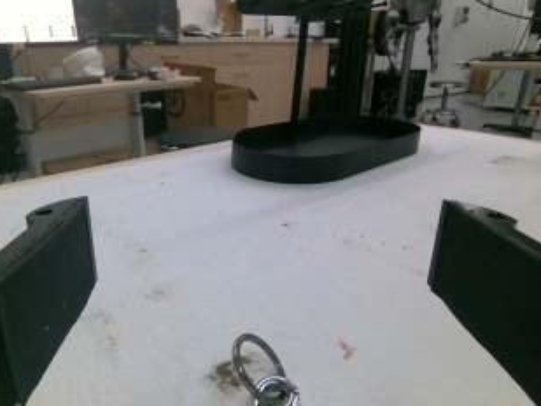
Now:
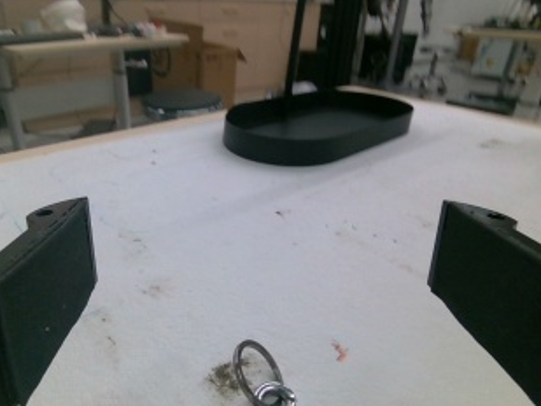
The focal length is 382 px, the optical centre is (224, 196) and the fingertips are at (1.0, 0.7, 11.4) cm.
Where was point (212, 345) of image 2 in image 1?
[214, 344]
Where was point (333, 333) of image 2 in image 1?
[340, 333]
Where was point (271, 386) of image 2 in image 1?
[273, 380]
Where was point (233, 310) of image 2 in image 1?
[236, 312]
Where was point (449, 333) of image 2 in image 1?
[460, 332]
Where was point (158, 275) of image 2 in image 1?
[162, 281]
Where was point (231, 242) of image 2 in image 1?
[237, 251]
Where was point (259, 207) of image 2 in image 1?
[266, 220]
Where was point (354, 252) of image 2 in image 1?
[362, 259]
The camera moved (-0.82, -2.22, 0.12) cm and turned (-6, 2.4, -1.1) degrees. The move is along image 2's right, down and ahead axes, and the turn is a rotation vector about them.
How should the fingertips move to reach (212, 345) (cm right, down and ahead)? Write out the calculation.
In image 1: (214, 344)
Lens distortion: small
Corrected for the turn = (214, 344) rotated by (6, -2.4, 1.1) degrees = (196, 300)
Shift in y = 300 - 345 = -45 px
Pixels from centre = 300 - 196 = 104 px
Depth = (focal length * move down - pixels from centre * move ahead) / shift = (382 * (-2.22) - 104 * 0.12) / (-45) = (-848.04 - 12.48) / (-45) = -860.52 / (-45) = 19.1 cm
Right of the camera = (x - centre x) * depth / focal length = (212 - 224) * 19.1 / 382 = -0.6 cm
Down from the camera = (y - centre y) * depth / focal length = (345 - 196) * 19.1 / 382 = 7.5 cm
Offset = (right, down, depth) - fingertips = (-0.6, 7.5, 19.1) - (1.0, 0.7, 11.4) = (-1.6, 6.8, 7.7) cm
Would the fingertips close on that exact spot? no
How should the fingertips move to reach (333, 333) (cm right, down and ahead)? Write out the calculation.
In image 1: (340, 333)
Lens distortion: small
Corrected for the turn = (340, 333) rotated by (6, -2.4, 1.1) degrees = (317, 290)
Shift in y = 290 - 333 = -43 px
Pixels from centre = 290 - 196 = 94 px
Depth = (focal length * move down - pixels from centre * move ahead) / shift = (382 * (-2.22) - 94 * 0.12) / (-43) = (-848.04 - 11.28) / (-43) = -859.32 / (-43) = 20.0 cm
Right of the camera = (x - centre x) * depth / focal length = (333 - 224) * 20.0 / 382 = 5.7 cm
Down from the camera = (y - centre y) * depth / focal length = (333 - 196) * 20.0 / 382 = 7.2 cm
Offset = (right, down, depth) - fingertips = (5.7, 7.2, 20.0) - (1.0, 0.7, 11.4) = (4.7, 6.5, 8.6) cm
Would the fingertips close on that exact spot? no
